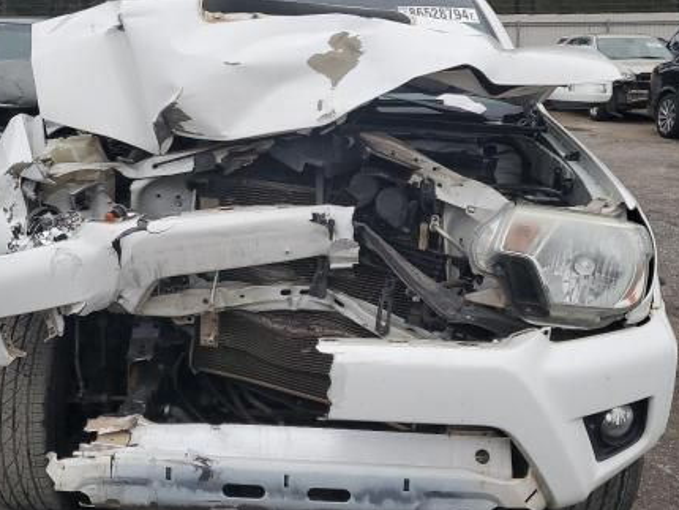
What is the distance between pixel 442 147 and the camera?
2982mm

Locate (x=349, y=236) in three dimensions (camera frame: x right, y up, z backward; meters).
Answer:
(0.03, 0.05, -2.19)

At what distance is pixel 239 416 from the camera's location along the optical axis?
2533 millimetres

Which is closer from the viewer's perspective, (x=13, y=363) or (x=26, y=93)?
(x=13, y=363)

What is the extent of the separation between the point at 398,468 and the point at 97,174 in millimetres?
1297

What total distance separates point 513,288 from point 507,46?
1.27 m

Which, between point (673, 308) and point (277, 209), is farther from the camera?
point (673, 308)

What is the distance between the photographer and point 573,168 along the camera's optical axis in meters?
2.88

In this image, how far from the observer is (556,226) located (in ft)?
7.26

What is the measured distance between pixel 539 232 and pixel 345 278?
1.90 feet

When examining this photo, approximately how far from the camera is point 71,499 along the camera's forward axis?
8.36 ft

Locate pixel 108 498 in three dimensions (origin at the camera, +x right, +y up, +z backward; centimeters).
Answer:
(-61, -64, -207)

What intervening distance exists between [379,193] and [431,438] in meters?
0.84

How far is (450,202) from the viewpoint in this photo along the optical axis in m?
2.42

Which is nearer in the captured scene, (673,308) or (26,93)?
(673,308)

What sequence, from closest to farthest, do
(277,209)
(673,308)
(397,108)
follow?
(277,209), (397,108), (673,308)

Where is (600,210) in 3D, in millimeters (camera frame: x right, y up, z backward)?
(797, 135, -2475)

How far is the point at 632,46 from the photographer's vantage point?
15.8 metres

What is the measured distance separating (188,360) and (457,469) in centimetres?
96

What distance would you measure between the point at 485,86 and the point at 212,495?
1482 millimetres

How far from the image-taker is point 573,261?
217 cm

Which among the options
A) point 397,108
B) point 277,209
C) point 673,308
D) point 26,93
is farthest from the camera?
point 26,93

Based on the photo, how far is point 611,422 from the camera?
2.18 meters
